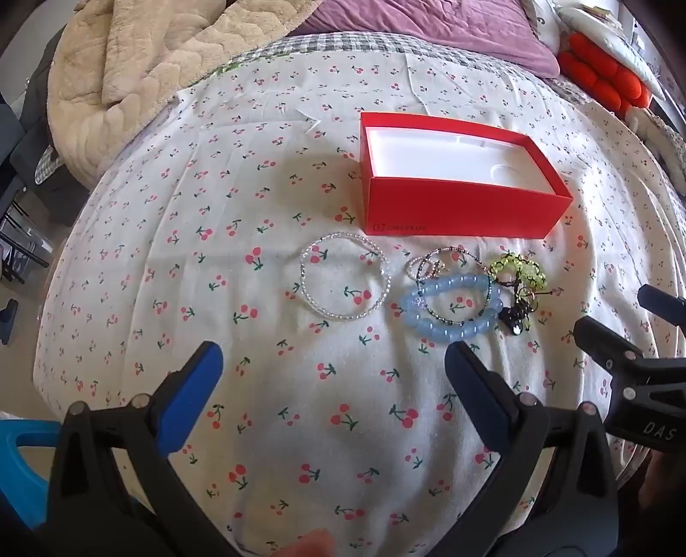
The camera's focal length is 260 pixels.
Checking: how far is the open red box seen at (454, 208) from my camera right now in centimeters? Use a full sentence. Along the camera's viewing axis, the open red box seen at (454, 208) is 16.9 cm out.
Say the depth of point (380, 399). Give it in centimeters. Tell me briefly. Point (380, 399) lies at roughly 14.0 cm from the camera.
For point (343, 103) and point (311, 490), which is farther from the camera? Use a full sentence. Given point (343, 103) and point (311, 490), the farther one from the lens is point (343, 103).
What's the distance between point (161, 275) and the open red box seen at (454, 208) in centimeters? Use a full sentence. The segment joining point (161, 275) and the open red box seen at (454, 208) has a length of 23.8 cm.
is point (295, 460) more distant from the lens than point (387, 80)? no
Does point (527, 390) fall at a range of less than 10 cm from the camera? no
